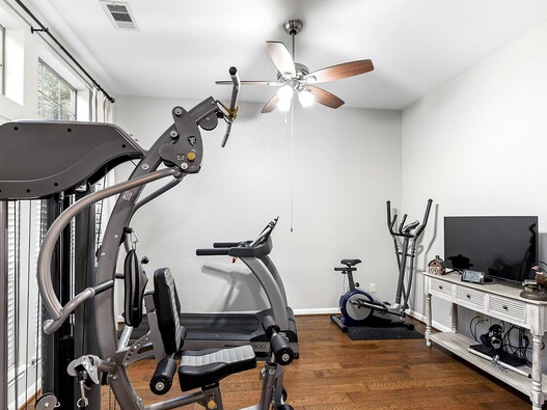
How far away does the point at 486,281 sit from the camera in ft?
9.21

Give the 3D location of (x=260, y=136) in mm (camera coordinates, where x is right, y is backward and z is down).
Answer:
(-184, -4183, -903)

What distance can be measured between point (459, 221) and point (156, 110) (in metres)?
3.63

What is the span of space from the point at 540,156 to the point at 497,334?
1489mm

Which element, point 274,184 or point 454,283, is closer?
point 454,283

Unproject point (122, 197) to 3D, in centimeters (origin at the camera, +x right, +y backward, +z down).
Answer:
(-66, -137, -3)

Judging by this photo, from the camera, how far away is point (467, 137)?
10.9ft

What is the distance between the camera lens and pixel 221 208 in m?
4.07

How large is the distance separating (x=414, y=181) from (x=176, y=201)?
3076 mm

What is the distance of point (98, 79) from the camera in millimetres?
3333

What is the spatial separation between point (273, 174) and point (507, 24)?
8.75ft

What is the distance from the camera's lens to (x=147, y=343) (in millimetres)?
2167

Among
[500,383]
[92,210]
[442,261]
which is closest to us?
[92,210]

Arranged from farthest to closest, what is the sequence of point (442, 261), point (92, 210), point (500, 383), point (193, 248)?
point (193, 248) → point (442, 261) → point (500, 383) → point (92, 210)

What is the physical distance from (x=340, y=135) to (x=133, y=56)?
2688 millimetres

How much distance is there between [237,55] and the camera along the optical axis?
2926 mm

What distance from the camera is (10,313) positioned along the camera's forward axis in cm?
206

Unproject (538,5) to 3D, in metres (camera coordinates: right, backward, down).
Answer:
(1.88, -2.33, -1.42)

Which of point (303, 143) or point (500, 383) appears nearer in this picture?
point (500, 383)

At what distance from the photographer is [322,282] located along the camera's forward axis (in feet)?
14.0

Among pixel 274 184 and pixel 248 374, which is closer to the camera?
pixel 248 374

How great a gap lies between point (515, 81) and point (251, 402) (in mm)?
3350

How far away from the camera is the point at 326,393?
240 cm
